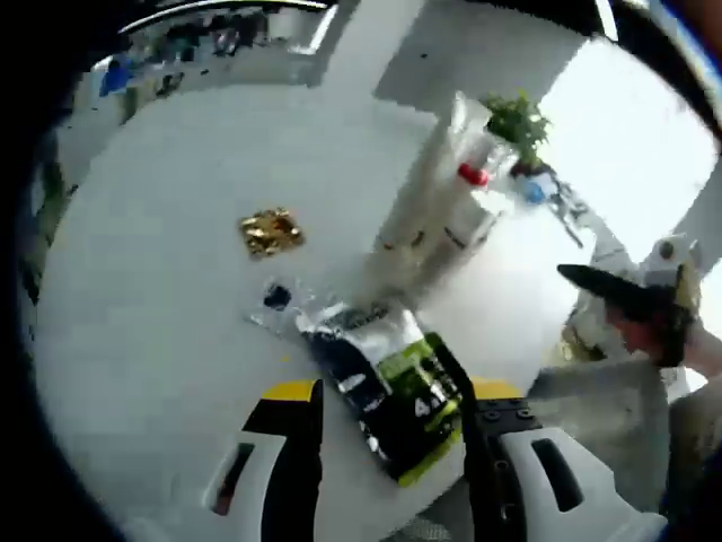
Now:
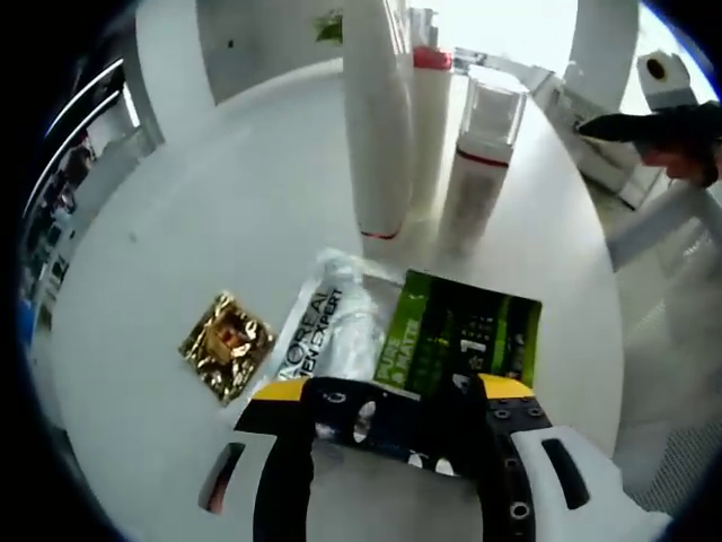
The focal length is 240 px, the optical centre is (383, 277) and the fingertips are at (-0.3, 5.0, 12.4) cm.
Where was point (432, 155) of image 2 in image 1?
[437, 226]
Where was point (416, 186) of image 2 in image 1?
[423, 238]
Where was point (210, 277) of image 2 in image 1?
[285, 196]
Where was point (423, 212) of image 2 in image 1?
[420, 257]
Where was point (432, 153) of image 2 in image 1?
[438, 225]
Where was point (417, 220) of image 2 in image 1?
[411, 256]
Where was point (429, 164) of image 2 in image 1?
[433, 229]
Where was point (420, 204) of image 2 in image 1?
[420, 250]
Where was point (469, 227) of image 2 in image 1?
[431, 274]
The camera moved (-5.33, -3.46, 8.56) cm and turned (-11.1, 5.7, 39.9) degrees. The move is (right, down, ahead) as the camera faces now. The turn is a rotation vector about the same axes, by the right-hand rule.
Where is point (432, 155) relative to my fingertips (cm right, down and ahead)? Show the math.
In image 1: (437, 226)
Lens distortion: noticeable, but triangulation still works here
Without the rotation = (437, 226) rotated by (11.1, -5.7, -39.9) degrees = (353, 162)
Shift in x = 353 - 432 = -79 px
Pixels from centre = 353 - 383 = -30 px
Depth = (focal length * move right - pixels from centre * move ahead) / shift = (240 * (-5.33) - (-30) * 8.56) / (-79) = (-1279.2 - (-256.8)) / (-79) = -1022.4 / (-79) = 12.9 cm
Right of the camera: about 2.9 cm
Down from the camera: about -7.4 cm
Offset = (right, down, depth) - fingertips = (2.9, -7.4, 12.9) - (-0.3, 5.0, 12.4) = (3.2, -12.4, 0.5) cm
Between the fingers? no
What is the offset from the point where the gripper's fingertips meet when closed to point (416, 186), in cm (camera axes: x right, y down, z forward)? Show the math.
In image 1: (423, 238)
Lens distortion: small
Without the rotation = (423, 238) rotated by (11.1, -5.7, -39.9) degrees = (350, 182)
Shift in x = 350 - 416 = -66 px
Pixels from centre = 350 - 383 = -33 px
Depth = (focal length * move right - pixels from centre * move ahead) / shift = (240 * (-5.33) - (-33) * 8.56) / (-66) = (-1279.2 - (-282.48)) / (-66) = -996.72 / (-66) = 15.1 cm
Right of the camera: about 2.2 cm
Down from the camera: about -6.0 cm
Offset = (right, down, depth) - fingertips = (2.2, -6.0, 15.1) - (-0.3, 5.0, 12.4) = (2.5, -11.0, 2.7) cm
Between the fingers? no
